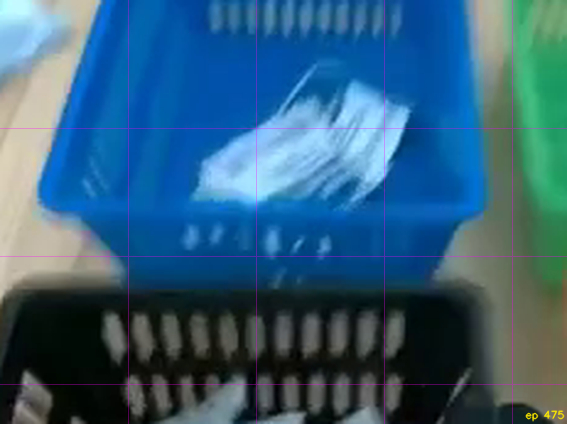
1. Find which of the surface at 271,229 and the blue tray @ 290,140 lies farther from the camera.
The blue tray @ 290,140.
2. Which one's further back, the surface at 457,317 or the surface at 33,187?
The surface at 33,187.
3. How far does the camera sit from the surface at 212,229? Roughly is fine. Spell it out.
Twenty-one centimetres.
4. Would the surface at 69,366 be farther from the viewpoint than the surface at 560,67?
No.
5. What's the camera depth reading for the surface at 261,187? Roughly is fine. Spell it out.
Twenty-seven centimetres.
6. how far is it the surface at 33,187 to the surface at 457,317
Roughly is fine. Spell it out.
Seventeen centimetres.
